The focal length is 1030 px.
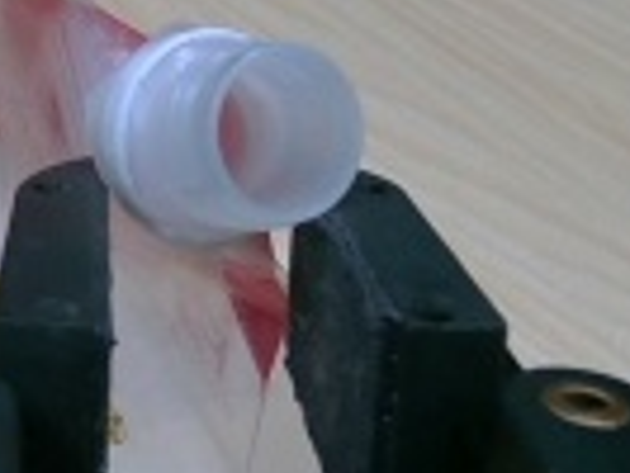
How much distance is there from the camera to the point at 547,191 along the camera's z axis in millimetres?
366

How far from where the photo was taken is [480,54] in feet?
1.35

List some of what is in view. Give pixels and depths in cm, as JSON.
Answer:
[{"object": "white screw spout", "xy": [229, 130], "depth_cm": 8.1}]

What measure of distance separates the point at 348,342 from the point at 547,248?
0.890 ft

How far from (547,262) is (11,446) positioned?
0.974 feet

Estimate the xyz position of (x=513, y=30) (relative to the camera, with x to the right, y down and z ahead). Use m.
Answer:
(0.076, -0.081, 0.423)

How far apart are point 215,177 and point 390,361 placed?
0.063 ft

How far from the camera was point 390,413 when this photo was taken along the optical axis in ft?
0.26

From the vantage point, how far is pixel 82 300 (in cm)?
7.4

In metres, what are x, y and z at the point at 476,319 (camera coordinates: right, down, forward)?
(0.011, 0.006, 0.078)

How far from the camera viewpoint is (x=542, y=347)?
32.2cm

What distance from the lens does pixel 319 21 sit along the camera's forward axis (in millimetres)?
417

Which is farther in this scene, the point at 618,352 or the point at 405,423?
the point at 618,352

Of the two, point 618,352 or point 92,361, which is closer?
point 92,361

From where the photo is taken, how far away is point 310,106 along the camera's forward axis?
8.0cm

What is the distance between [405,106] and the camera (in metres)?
0.39

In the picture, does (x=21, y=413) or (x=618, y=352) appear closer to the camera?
(x=21, y=413)

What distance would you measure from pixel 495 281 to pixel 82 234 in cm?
26.5
